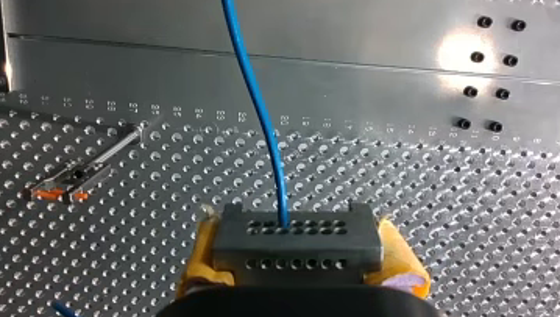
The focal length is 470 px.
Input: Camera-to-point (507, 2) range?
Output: About 40.9 cm.
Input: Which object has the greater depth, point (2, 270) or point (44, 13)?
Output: Point (2, 270).
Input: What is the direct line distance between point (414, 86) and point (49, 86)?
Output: About 33.2 cm.
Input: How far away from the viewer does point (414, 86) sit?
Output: About 43.0 cm.
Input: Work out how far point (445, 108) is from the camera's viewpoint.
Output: About 43.6 cm.
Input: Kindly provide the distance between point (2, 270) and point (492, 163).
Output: About 50.4 cm.
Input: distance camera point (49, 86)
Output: About 43.4 cm.
